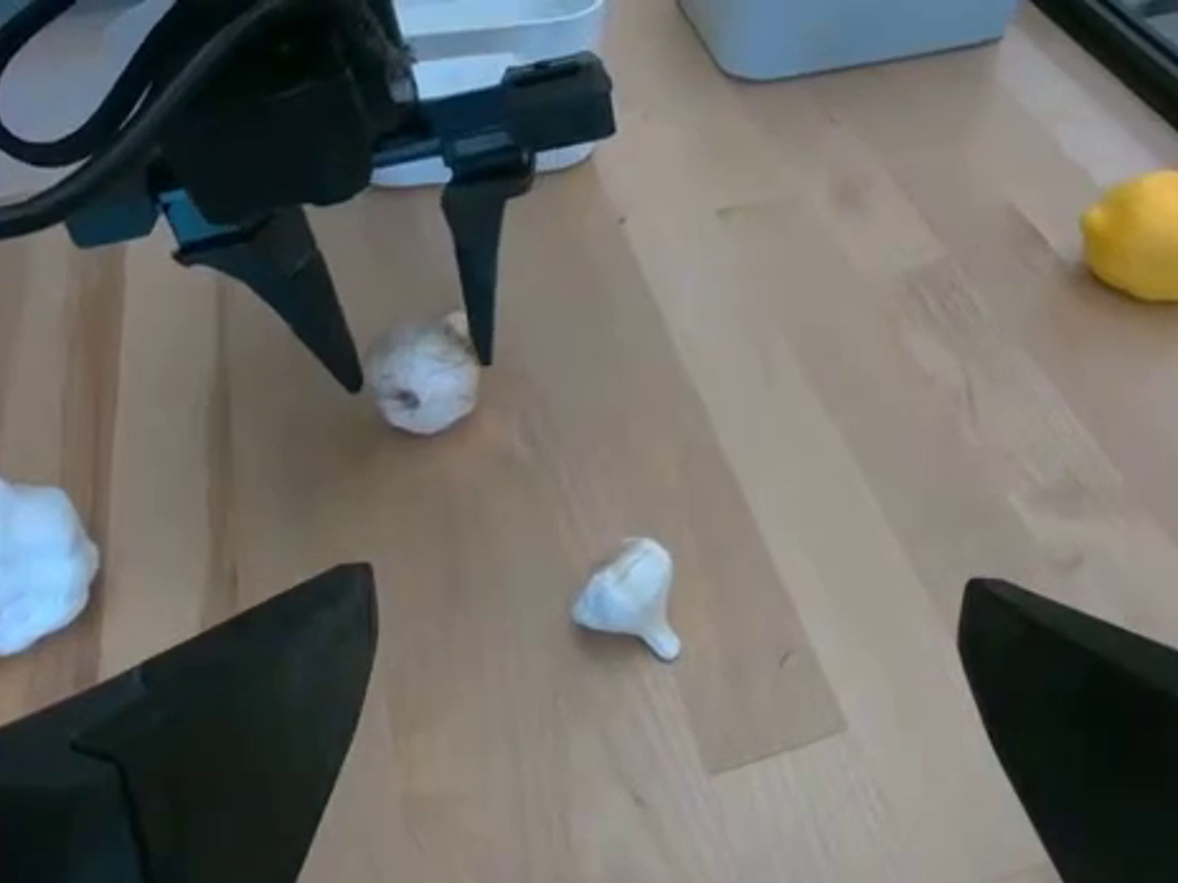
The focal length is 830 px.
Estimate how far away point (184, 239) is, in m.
0.268
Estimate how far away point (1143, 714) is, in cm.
7.6
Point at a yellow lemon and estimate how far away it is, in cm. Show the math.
Position in the image: (1174, 232)
Endpoints: (1175, 173), (1175, 300)
Apparent size = 300 - 173 = 127 px
Actual size ≈ 5.2 cm
Distance from the camera = focal length · actual size / apparent size = 830 · 5.2 / 127 = 34.0 cm
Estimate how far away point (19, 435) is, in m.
0.336
